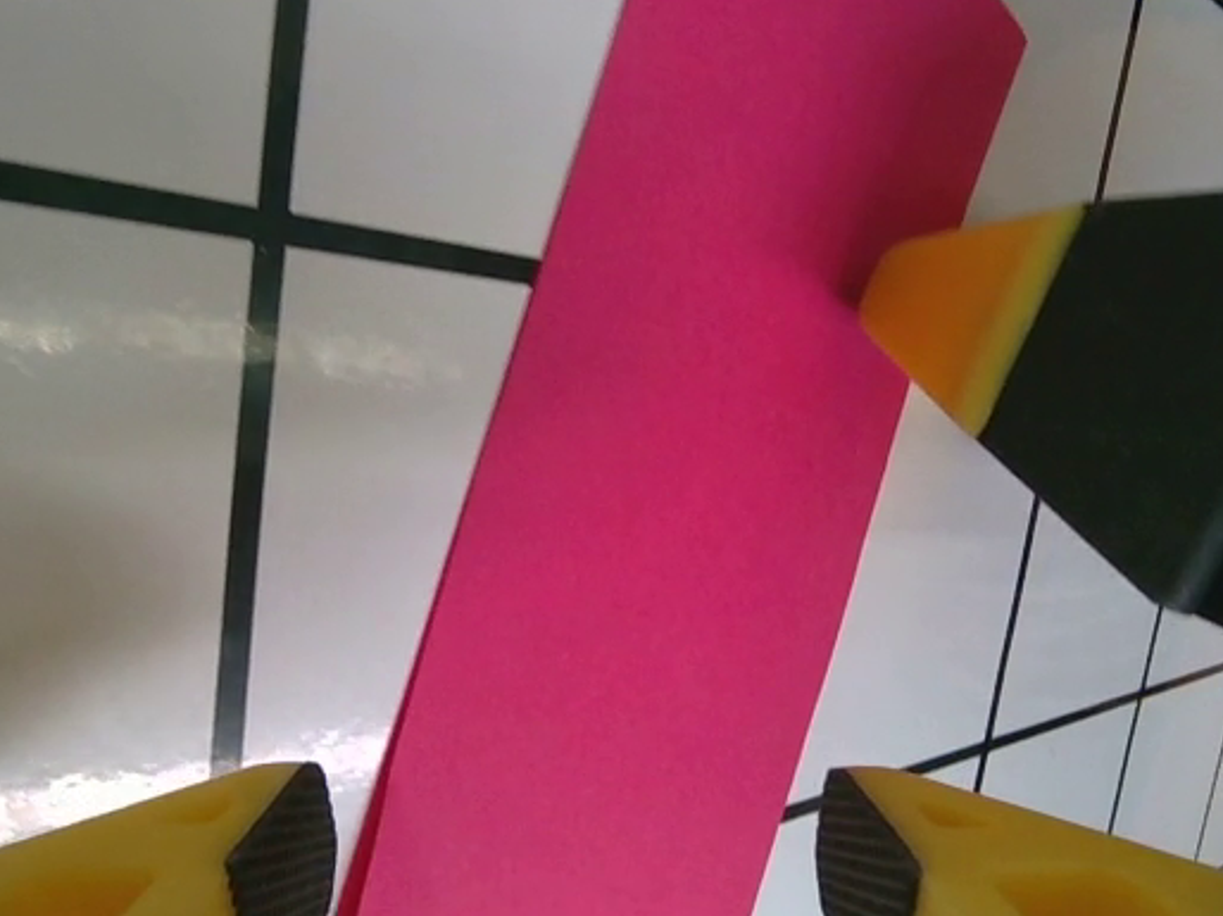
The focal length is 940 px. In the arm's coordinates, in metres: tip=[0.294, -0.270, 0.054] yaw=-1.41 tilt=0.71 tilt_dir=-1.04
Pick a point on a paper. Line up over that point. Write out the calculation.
Paper: pixel (686, 486)
Going straight down, the gripper lands at: (367, 660)
Error right in the image ≈ 0.058 m
Error up in the image ≈ 0.015 m
Image right, in the arm's axes = (cos(yaw), sin(yaw)) = (cos(-1.41), sin(-1.41)) = (0.160, -0.987)
Image up, in the arm's axes = (-sin(yaw), cos(yaw)) = (0.987, 0.160)
Move = error right × image right + error up × image up = 0.058 × (0.160, -0.987) + 0.015 × (0.987, 0.160) = (0.024, -0.055) m
New position = tip + move = (0.294, -0.270) + (0.024, -0.055) = (0.318, -0.325) m
Length of the move = √(0.024² + (-0.055)²) = 0.060 m
Lined up already (within 0.02 m)? 0.060 ≥ 0.02, so no
